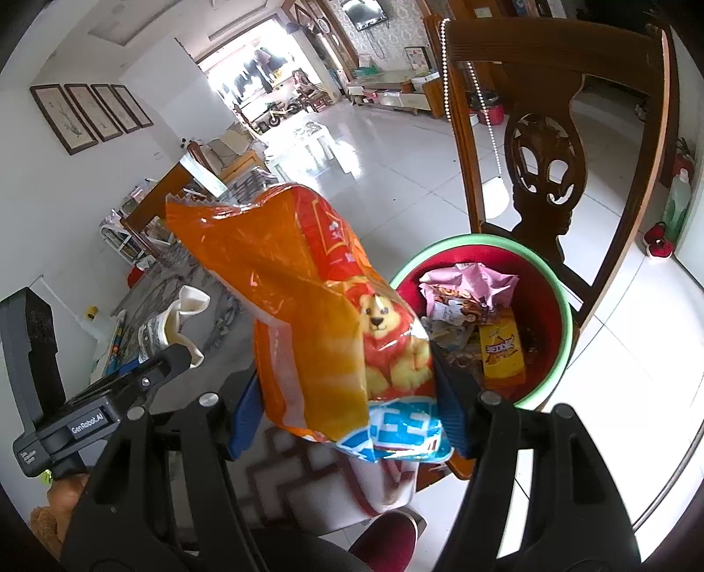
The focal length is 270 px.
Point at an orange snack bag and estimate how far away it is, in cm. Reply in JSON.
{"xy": [304, 307], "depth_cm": 8.5}
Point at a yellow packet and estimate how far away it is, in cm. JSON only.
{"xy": [502, 352], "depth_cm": 29.6}
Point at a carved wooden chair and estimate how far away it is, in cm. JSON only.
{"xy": [545, 163], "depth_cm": 32.1}
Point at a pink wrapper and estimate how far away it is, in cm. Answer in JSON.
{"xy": [466, 281], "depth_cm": 32.1}
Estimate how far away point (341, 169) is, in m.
2.191
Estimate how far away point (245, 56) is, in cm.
335.3
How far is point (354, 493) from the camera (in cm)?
14.4
